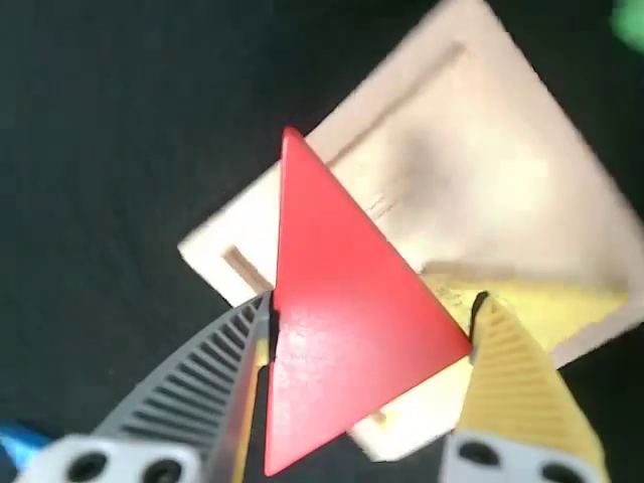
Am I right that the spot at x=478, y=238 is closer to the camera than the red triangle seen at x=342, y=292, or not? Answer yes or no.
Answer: No
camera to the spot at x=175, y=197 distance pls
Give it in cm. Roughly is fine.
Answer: ~15 centimetres
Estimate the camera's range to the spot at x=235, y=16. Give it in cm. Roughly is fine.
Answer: ~13 centimetres
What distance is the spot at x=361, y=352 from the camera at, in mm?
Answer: ~123 millimetres
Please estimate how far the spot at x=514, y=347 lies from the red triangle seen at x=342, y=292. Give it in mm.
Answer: ~42 millimetres
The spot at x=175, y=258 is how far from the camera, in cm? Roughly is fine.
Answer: ~16 centimetres
